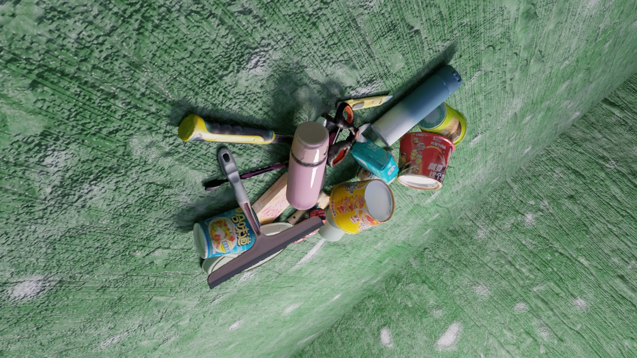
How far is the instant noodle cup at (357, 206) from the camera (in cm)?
113.1
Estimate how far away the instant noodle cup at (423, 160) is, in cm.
111.5
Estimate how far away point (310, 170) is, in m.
0.798
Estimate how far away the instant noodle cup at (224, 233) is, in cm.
88.6
